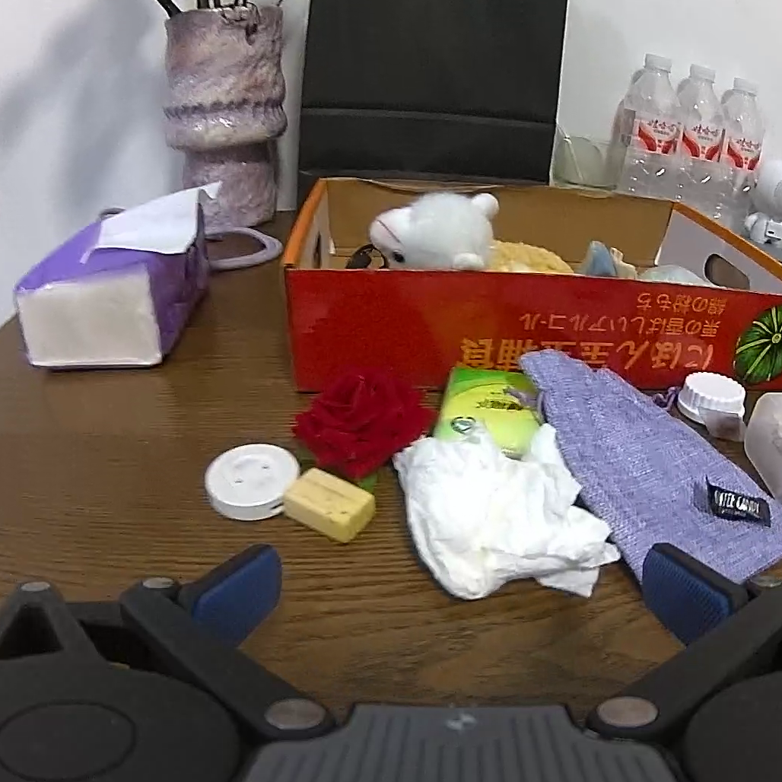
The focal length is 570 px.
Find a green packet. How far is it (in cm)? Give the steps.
Location: (490, 411)
Opposite edges: (443, 396), (540, 421)
Apparent size = sqrt((540 - 443)^2 + (421 - 396)^2) = 100 px
Real size ≈ 4.8 cm
Depth = focal length * real size / apparent size = 570 * 4.8 / 100 = 27.4 cm
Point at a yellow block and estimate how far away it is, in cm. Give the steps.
Location: (330, 504)
Opposite edges: (315, 531), (342, 480)
Apparent size = sqrt((342 - 315)^2 + (531 - 480)^2) = 58 px
Real size ≈ 2.3 cm
Depth = focal length * real size / apparent size = 570 * 2.3 / 58 = 22.6 cm
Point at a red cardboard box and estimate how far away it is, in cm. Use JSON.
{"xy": [543, 332], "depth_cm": 29.6}
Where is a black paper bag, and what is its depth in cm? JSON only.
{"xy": [437, 58], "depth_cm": 48.1}
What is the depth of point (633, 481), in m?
0.242
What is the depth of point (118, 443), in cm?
25.2
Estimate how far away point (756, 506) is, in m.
0.232
